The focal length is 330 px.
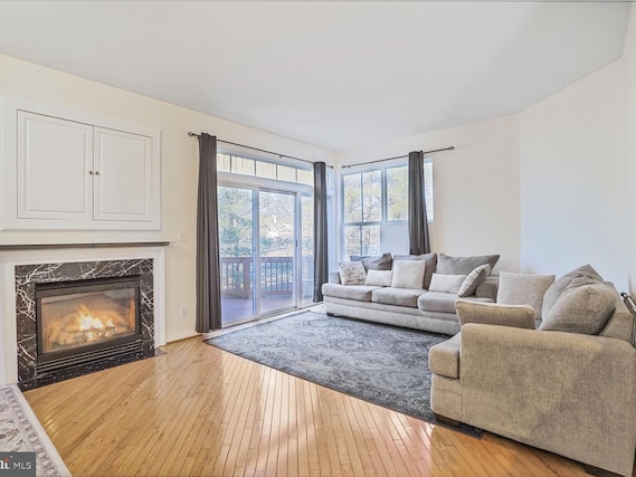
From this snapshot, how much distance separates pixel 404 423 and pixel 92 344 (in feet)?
10.0

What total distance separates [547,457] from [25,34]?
455cm

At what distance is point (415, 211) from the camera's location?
201 inches

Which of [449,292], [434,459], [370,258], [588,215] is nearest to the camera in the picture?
[434,459]

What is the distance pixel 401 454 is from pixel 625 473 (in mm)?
1050

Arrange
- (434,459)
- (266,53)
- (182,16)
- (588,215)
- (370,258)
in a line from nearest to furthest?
(434,459) → (182,16) → (266,53) → (588,215) → (370,258)

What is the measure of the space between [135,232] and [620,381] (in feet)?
13.4

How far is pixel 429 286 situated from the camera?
4492 mm

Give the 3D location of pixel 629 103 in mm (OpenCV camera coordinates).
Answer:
(2333, -1012, 2470)

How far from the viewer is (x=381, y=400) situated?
2442 millimetres

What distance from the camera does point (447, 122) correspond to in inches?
184

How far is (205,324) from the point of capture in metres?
3.98

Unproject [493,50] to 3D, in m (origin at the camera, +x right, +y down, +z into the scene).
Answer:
(1.49, -1.60, 2.80)

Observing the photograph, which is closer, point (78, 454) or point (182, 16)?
point (78, 454)

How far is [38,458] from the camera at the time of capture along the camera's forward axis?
5.93 ft

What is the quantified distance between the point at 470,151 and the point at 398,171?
1.15 metres

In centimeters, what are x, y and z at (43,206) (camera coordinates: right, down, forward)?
(-250, -30, 298)

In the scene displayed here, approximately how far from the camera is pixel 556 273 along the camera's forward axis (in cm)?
379

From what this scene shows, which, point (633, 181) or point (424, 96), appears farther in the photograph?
point (424, 96)

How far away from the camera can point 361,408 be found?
2.35 meters

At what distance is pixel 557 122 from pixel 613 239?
1.50 meters

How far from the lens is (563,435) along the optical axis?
173 centimetres
